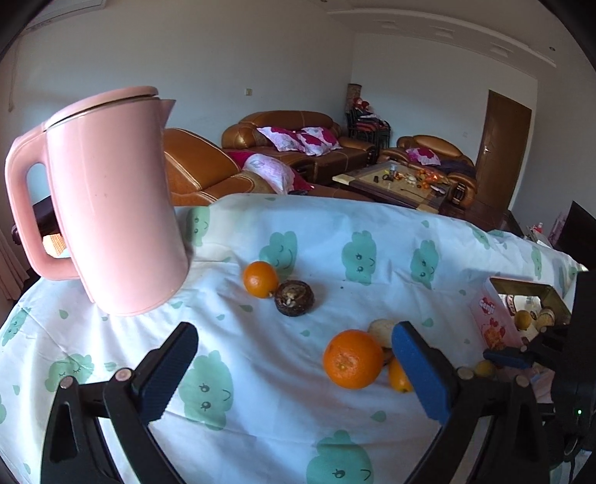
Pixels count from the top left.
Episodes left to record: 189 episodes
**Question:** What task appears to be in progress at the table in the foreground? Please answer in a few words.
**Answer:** Picking up and sorting produce

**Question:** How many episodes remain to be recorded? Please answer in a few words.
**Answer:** 189 episodes

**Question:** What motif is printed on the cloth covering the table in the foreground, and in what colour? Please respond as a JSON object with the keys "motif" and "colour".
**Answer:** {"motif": "cloud-like shapes with faces", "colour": "green"}

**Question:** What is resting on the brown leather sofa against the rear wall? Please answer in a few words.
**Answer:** Pink and white cushions

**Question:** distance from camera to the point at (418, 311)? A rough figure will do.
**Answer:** ~23 centimeters

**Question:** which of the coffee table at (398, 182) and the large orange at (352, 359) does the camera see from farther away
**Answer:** the coffee table

